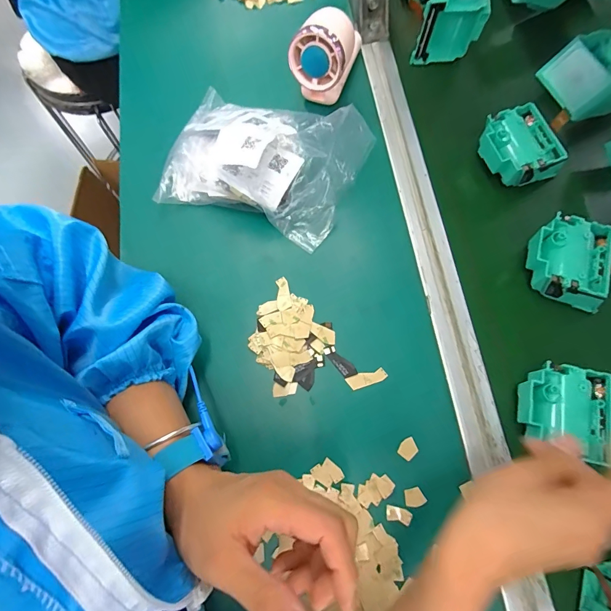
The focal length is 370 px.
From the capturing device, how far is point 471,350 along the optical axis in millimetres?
347

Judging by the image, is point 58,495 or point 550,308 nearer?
point 58,495

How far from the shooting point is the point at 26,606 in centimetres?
12.7

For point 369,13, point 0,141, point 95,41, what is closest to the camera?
point 369,13

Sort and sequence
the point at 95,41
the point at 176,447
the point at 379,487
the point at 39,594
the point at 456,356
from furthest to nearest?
1. the point at 95,41
2. the point at 456,356
3. the point at 379,487
4. the point at 176,447
5. the point at 39,594

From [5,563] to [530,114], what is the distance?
0.53 meters

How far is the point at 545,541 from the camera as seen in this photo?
0.684 feet

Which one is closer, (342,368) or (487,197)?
(342,368)

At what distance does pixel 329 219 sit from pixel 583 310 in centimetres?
26.9

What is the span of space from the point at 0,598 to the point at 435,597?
21.3cm

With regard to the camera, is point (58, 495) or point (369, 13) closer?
point (58, 495)

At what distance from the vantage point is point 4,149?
1.34 meters

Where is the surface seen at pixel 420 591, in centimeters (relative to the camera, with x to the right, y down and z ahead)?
(7.0, 17.5, 22.4)

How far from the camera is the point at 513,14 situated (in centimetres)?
48.5

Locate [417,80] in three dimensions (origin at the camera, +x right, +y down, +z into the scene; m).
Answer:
(0.141, -0.281, 0.458)

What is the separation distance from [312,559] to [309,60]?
17.13 inches

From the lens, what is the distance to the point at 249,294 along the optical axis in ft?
1.36

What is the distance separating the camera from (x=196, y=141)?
376mm

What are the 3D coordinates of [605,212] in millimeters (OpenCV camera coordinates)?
(329, -102, 401)

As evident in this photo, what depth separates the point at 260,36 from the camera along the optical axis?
493mm

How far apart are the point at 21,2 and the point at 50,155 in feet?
3.02

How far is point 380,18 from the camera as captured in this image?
1.528 feet

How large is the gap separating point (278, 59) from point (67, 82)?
67.3cm
